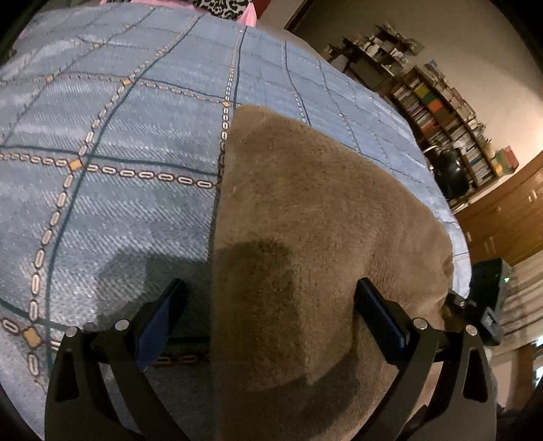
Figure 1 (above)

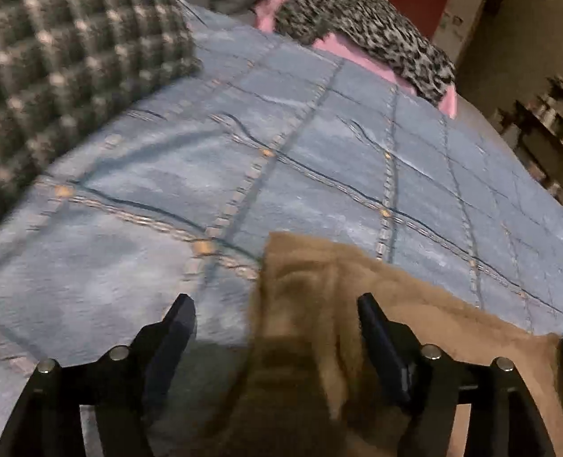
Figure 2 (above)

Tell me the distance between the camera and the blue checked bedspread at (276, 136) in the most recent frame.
approx. 276mm
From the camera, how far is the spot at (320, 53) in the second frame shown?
approx. 493mm
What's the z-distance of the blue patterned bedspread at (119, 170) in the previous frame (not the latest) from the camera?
approx. 125mm
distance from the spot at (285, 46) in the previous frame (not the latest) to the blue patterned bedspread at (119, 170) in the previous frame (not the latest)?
approx. 594mm
